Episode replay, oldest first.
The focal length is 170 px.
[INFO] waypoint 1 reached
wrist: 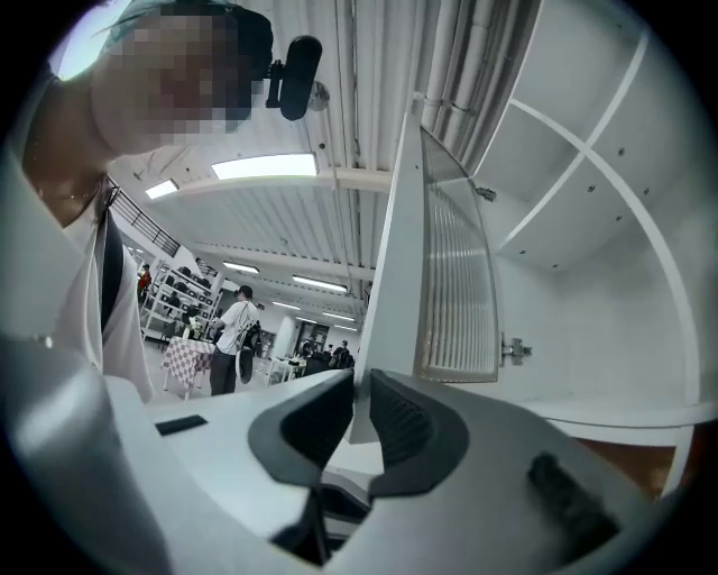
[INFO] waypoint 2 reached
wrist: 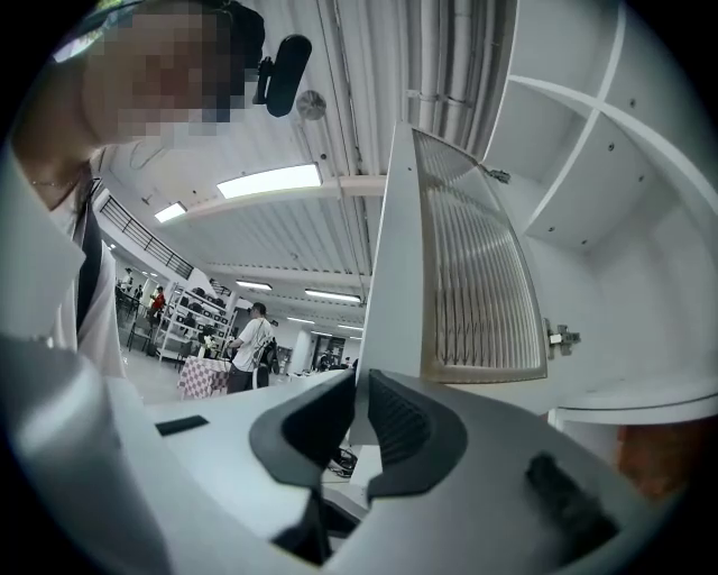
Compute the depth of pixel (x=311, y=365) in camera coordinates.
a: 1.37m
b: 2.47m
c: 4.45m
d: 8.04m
c
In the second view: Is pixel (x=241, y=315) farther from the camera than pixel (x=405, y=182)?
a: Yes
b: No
a
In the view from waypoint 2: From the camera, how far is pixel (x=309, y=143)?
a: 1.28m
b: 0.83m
a
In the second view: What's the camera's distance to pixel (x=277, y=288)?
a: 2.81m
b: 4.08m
b
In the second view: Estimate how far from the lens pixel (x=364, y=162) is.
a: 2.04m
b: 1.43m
b
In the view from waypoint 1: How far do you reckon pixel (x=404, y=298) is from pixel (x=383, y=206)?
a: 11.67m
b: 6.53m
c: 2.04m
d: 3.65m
c
